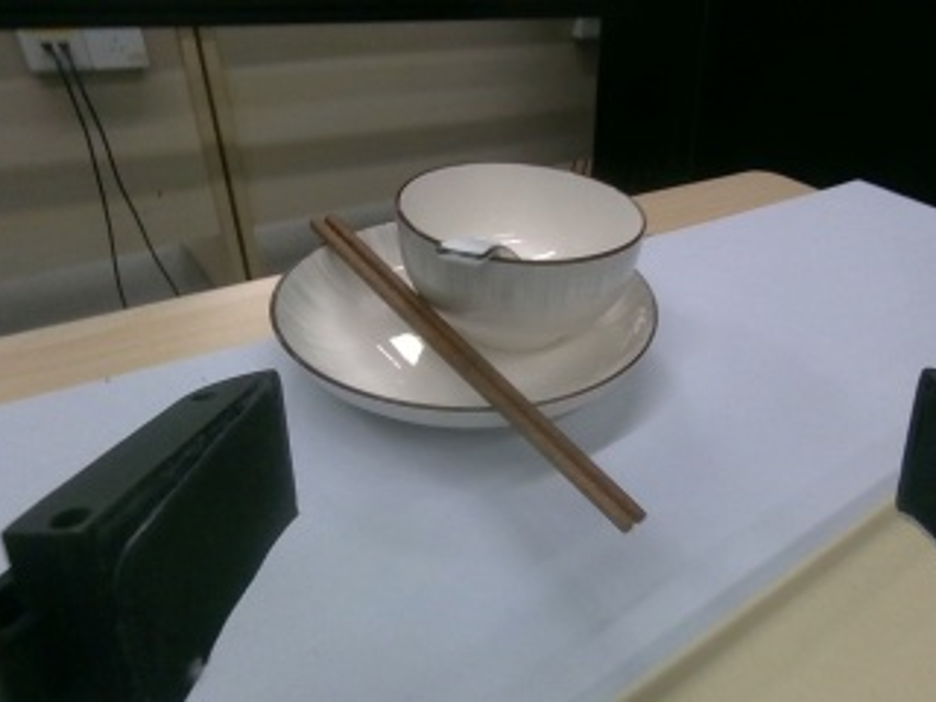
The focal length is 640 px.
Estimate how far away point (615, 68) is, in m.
1.339
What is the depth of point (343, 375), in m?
0.282
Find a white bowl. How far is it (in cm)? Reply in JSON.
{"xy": [522, 235], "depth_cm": 33.2}
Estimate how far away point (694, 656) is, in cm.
18.3
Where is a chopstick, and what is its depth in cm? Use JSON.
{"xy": [551, 443], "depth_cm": 21.5}
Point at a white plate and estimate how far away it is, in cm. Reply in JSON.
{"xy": [349, 340], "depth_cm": 30.6}
